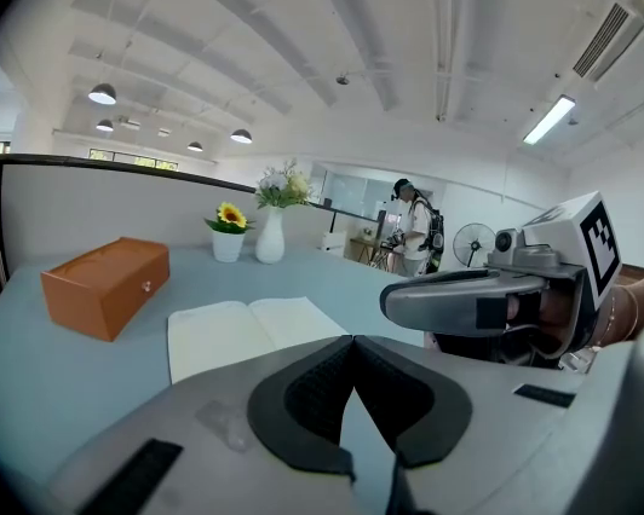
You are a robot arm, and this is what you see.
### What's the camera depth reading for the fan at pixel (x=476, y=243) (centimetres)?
252 centimeters

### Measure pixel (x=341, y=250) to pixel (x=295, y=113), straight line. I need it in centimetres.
473 centimeters

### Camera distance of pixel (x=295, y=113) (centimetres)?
413 centimeters

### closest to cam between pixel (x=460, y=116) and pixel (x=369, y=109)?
pixel (x=460, y=116)

